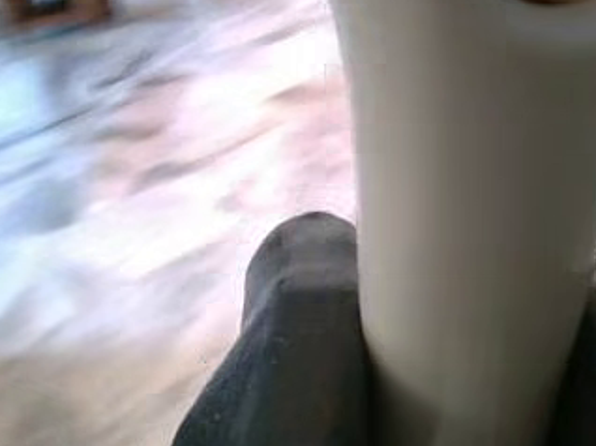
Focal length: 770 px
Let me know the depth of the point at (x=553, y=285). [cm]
6.2 cm, roughly.
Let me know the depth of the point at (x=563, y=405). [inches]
Around 3.0 in.
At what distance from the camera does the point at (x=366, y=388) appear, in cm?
Maybe 6.9 cm.
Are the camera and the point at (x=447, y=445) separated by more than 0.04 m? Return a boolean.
True
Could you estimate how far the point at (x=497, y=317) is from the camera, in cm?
Approximately 6.2 cm.
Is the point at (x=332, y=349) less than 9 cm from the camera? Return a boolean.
True
